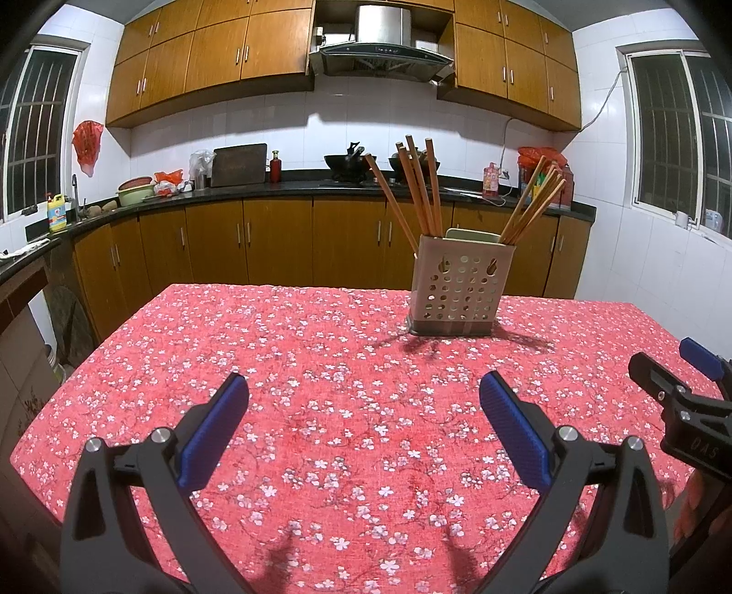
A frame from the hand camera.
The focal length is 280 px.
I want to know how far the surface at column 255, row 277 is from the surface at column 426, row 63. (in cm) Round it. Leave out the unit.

169

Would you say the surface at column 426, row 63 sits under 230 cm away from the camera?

yep

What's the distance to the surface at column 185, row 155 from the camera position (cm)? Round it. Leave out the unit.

166

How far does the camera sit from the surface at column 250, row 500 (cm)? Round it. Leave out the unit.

16

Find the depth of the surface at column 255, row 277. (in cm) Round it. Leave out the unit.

154

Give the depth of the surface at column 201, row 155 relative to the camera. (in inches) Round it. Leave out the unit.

63

